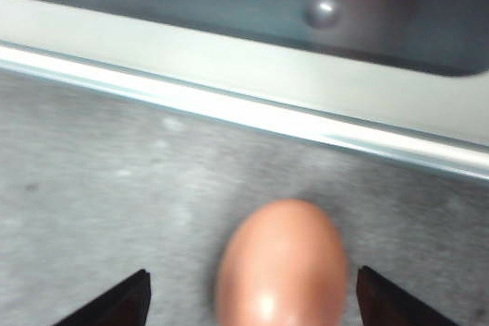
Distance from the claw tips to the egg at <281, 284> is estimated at 1 centimeter.
